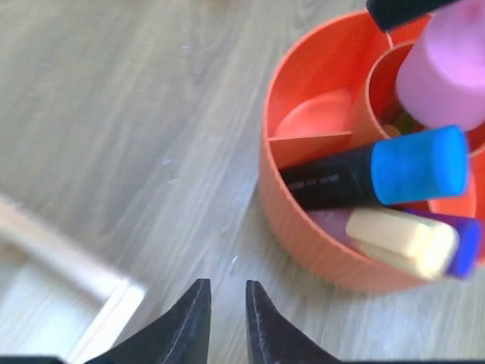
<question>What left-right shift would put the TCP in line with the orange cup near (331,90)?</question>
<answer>Centering the tool tip on the orange cup near (331,90) calls for a sideways translation of 6.6 centimetres to the right.</answer>
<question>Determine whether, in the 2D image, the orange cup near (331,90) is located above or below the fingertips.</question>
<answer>The orange cup near (331,90) appears above the fingertips in the 2D image.</answer>
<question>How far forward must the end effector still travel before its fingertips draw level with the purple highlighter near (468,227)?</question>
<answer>Depth-wise, along the approach, the purple highlighter near (468,227) lies in front of the fingers by 2.7 centimetres.</answer>
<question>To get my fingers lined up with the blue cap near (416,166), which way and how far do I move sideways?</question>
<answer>Laterally, the blue cap near (416,166) lies away from the gripper tips by 7.1 centimetres to the right.</answer>
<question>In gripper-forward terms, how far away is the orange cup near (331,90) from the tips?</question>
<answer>The approach depth from the fingertips to the orange cup near (331,90) is about 17.6 centimetres.</answer>
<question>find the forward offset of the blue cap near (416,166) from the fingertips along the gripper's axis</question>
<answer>The axial distance from the jaws to the blue cap near (416,166) is 3.7 centimetres.</answer>
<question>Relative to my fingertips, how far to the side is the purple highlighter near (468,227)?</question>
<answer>The lateral shift required before the jaws line up with the purple highlighter near (468,227) is 9.7 centimetres to the right.</answer>
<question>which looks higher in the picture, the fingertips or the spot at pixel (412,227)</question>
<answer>The spot at pixel (412,227) is higher in the picture.</answer>
